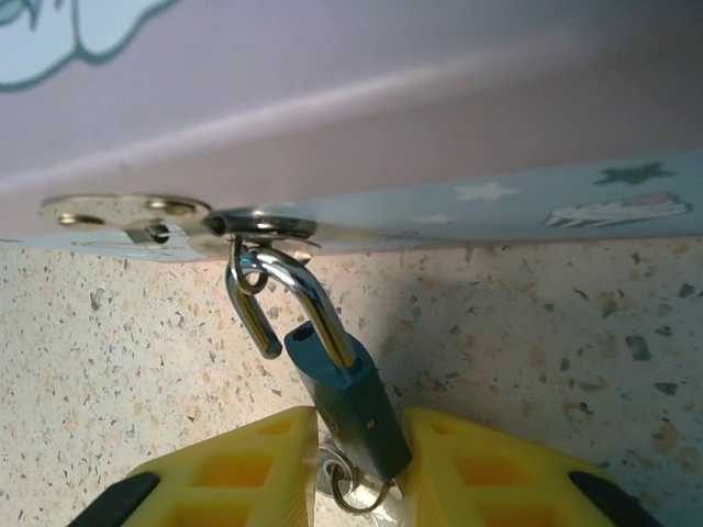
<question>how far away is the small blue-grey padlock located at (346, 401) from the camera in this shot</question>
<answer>7.1 centimetres</answer>
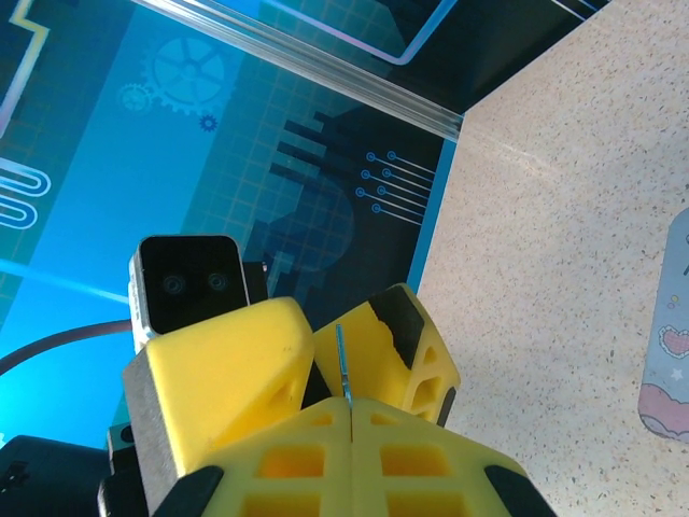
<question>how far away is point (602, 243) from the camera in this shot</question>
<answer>38.2 centimetres</answer>
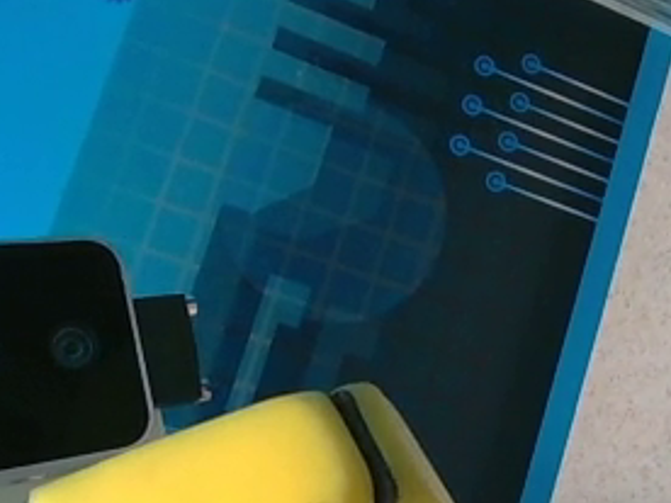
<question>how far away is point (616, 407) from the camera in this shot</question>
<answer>63.7 centimetres</answer>
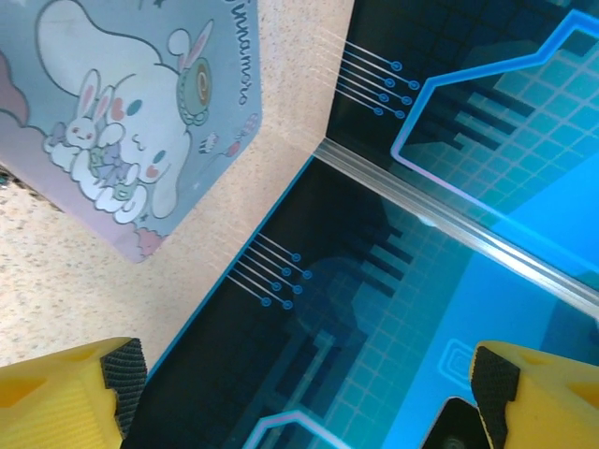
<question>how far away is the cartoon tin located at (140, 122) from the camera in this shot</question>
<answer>15.0 centimetres</answer>
